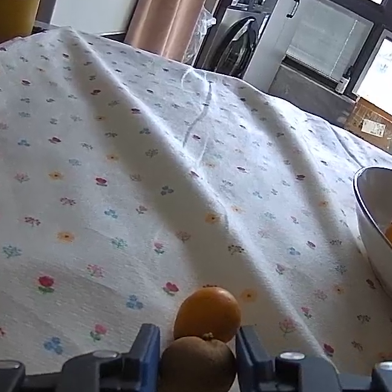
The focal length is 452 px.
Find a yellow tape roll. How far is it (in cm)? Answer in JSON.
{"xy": [0, 11], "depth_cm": 35.3}
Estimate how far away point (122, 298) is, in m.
0.184
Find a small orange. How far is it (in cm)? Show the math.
Position in the image: (207, 313)
Edges: (177, 311), (241, 316)
Span in pixels = √((241 − 177)² + (316 − 311)²) = 64 px
True span ≈ 2.6 cm
Depth = focal length × true span / span in pixels = 452 × 2.6 / 64 = 18.4 cm
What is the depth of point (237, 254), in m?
0.222
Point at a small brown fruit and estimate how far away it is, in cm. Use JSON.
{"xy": [197, 371], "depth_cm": 13.7}
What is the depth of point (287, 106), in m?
0.509
